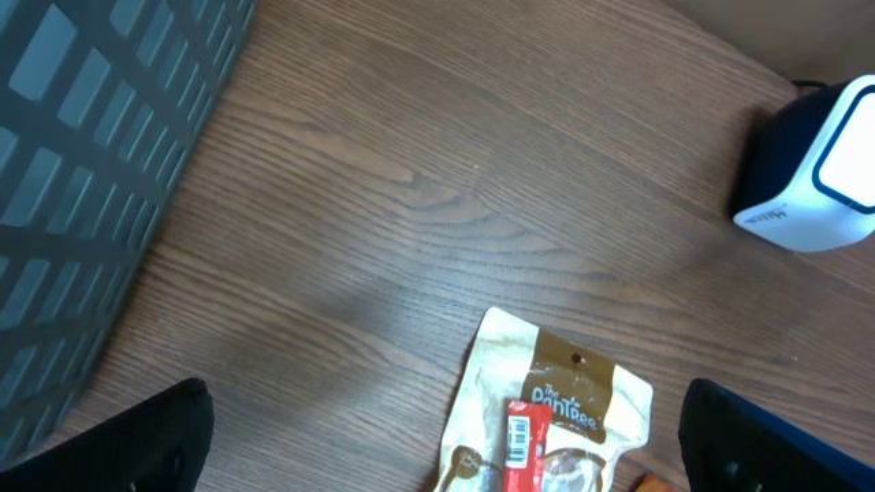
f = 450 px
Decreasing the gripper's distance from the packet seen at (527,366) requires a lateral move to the right.
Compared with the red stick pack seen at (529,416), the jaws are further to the left in the image.
